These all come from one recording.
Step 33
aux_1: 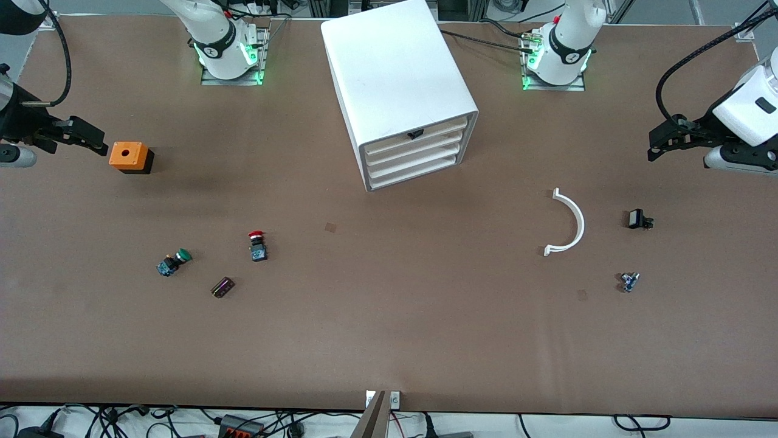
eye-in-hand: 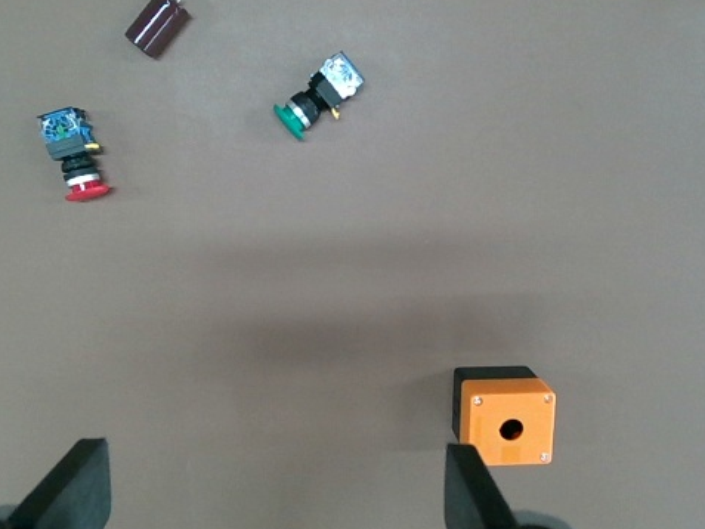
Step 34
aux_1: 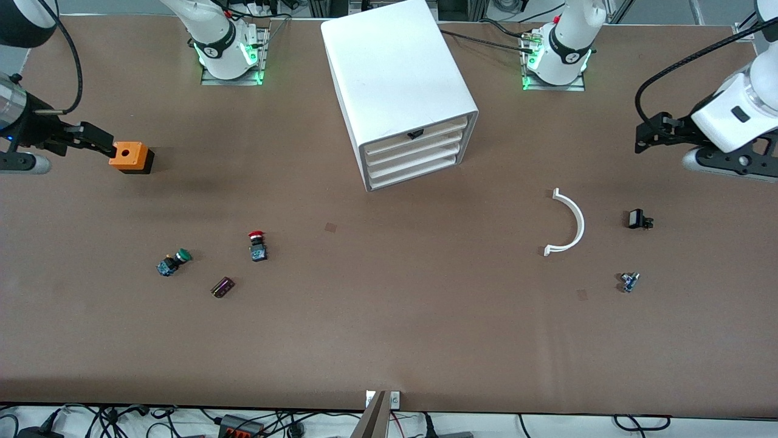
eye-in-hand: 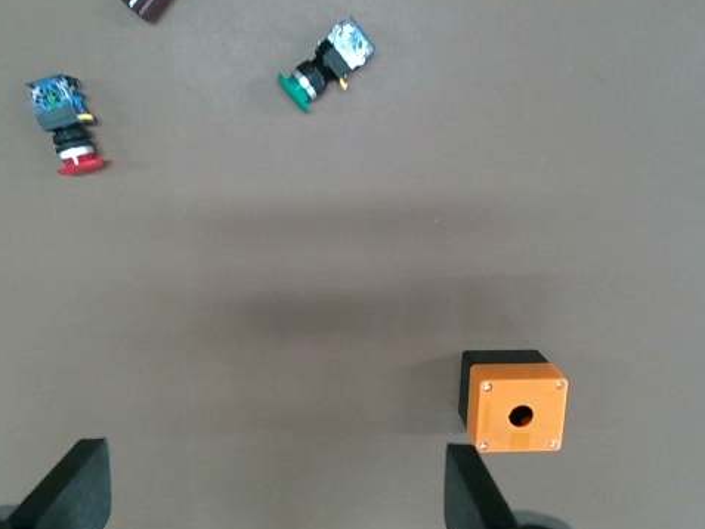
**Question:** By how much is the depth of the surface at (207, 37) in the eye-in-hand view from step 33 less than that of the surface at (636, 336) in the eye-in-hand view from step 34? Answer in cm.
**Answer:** 8 cm

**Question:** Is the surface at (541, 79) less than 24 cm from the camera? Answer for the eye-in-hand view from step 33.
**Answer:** no

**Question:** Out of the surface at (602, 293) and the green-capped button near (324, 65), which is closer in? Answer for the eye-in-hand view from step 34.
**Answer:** the green-capped button near (324, 65)

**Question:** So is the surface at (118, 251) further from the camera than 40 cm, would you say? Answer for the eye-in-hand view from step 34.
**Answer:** yes

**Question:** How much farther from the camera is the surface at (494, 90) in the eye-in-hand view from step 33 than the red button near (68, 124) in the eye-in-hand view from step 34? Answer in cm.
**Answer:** 7 cm

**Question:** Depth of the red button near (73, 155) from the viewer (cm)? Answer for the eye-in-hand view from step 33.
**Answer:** 49 cm

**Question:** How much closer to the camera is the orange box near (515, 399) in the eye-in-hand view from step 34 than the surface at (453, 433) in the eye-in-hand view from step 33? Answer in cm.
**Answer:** 8 cm

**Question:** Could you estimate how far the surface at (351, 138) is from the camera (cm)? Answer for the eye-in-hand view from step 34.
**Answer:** 50 cm

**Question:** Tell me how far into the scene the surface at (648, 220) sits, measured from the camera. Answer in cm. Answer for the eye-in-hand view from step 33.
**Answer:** 56 cm

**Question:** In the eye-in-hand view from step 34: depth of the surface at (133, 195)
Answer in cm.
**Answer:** 50 cm

